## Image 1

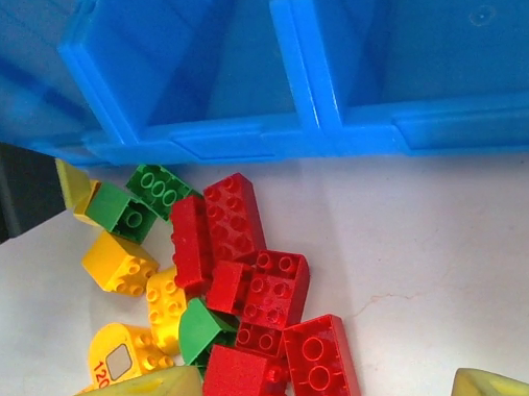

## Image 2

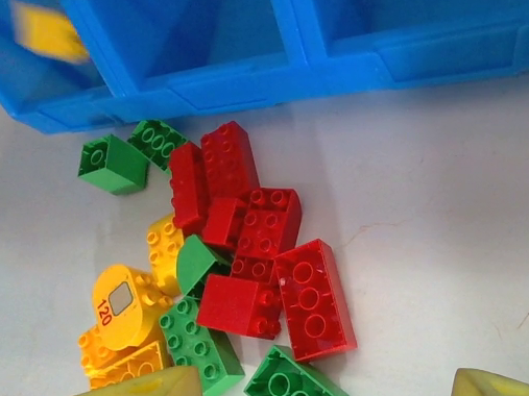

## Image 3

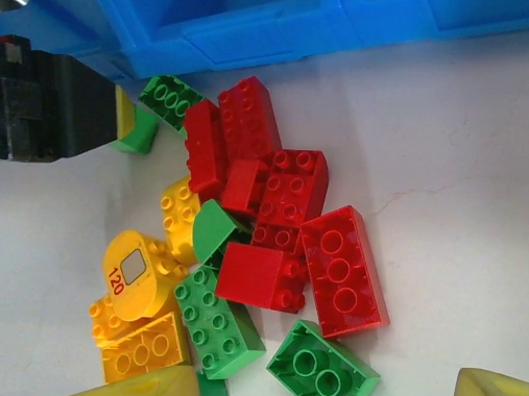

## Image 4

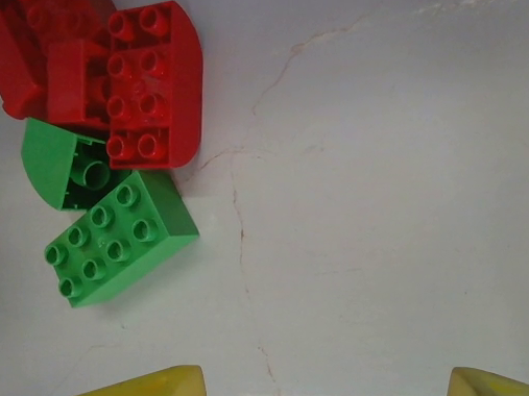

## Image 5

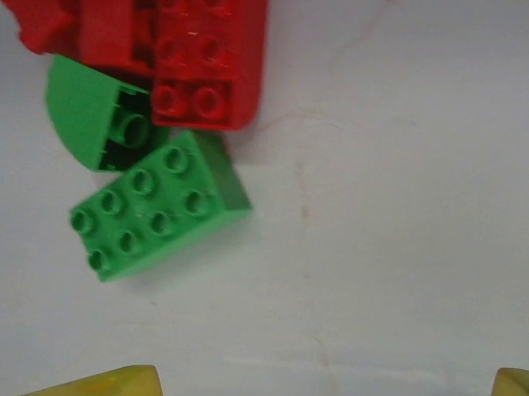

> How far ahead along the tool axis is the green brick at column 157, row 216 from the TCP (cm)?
approximately 6.3 cm
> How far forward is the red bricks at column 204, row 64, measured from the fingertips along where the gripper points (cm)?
approximately 7.1 cm
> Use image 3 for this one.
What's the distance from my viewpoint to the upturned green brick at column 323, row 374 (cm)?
approximately 20.2 cm
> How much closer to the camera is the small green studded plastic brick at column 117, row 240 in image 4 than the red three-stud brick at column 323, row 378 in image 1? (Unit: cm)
6.4 cm
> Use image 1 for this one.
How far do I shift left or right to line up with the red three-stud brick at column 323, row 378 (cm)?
left: 0.1 cm
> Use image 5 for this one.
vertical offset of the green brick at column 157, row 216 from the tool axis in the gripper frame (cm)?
up: 1.5 cm
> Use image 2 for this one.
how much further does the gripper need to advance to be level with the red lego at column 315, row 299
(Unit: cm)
approximately 12.6 cm
